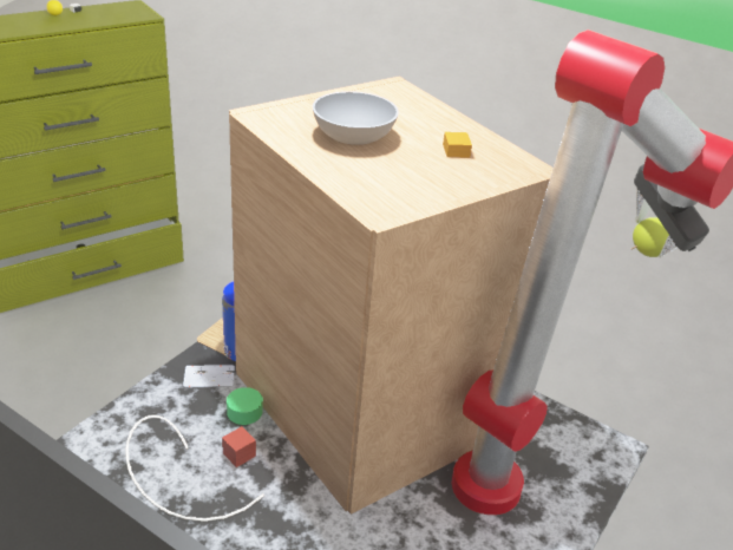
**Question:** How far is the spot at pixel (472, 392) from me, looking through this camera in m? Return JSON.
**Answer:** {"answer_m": 1.17}

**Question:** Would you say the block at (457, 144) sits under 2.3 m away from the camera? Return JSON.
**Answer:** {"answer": true}

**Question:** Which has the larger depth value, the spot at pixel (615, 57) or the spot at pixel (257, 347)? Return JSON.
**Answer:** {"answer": "spot at pixel (257, 347)"}

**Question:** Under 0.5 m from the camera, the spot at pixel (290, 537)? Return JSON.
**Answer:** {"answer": false}

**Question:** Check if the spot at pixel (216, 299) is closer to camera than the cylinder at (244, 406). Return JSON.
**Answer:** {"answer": false}

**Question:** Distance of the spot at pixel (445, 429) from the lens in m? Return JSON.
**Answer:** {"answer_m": 1.25}

